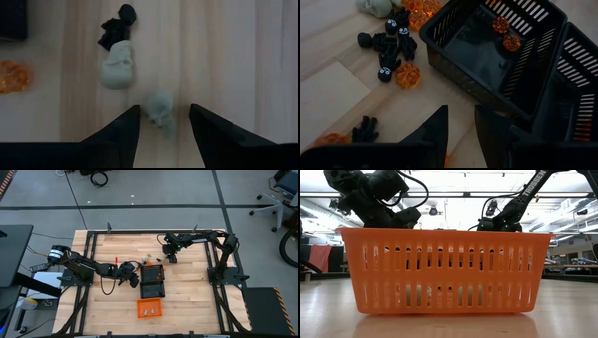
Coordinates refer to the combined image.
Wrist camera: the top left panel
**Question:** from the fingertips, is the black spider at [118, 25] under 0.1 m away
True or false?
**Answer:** True

